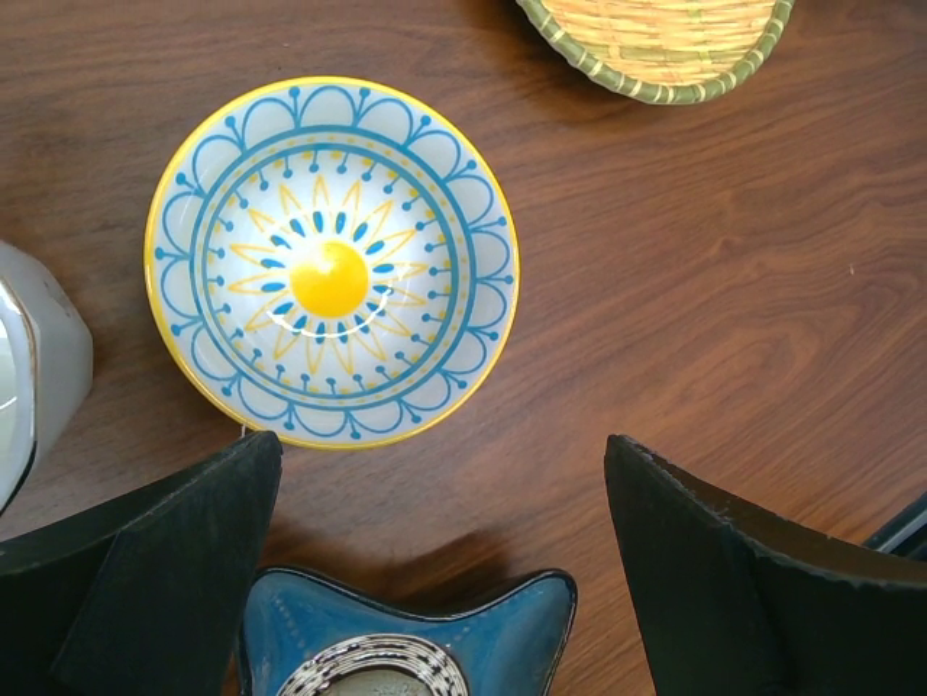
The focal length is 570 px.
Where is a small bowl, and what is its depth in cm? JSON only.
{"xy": [333, 247], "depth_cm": 22.4}
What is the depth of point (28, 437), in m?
0.10
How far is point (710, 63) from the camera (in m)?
0.28
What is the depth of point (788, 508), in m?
0.38
